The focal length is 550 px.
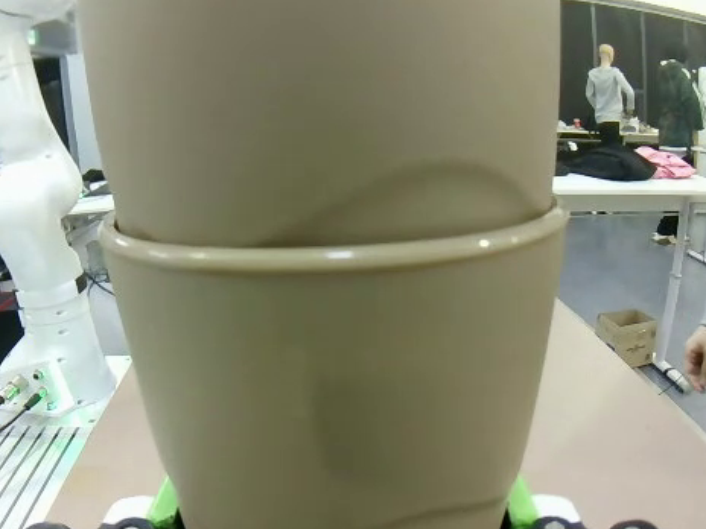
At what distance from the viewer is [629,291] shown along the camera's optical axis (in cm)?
345.7

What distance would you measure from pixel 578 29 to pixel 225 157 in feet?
24.061

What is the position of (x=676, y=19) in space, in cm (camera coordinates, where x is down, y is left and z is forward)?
(-312.0, -412.3, 559.2)

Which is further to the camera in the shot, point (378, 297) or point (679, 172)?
point (679, 172)

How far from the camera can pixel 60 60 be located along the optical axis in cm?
557.6

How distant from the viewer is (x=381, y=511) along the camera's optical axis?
75mm

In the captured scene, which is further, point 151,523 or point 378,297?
point 151,523

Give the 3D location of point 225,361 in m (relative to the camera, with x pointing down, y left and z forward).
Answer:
(0.012, 0.016, 0.067)

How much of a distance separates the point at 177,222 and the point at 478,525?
0.069m

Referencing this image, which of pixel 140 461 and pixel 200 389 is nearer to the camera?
pixel 200 389

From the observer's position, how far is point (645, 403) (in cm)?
51.2

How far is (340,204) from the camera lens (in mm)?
62

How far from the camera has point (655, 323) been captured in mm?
2336

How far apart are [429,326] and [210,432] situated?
0.111 feet

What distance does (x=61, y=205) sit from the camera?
29.56 inches

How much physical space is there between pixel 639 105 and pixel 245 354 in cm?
740.3

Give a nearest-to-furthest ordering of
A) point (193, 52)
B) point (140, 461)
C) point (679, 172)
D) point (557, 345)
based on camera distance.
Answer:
point (193, 52), point (140, 461), point (557, 345), point (679, 172)

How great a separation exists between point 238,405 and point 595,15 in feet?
24.318

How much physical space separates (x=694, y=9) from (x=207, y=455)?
24.596 feet

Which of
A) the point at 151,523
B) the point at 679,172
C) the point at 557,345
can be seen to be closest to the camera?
the point at 151,523

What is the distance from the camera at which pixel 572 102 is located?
6373mm

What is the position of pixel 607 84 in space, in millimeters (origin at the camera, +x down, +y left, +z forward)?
(-2002, -2835, 5398)

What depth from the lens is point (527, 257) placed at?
69 mm
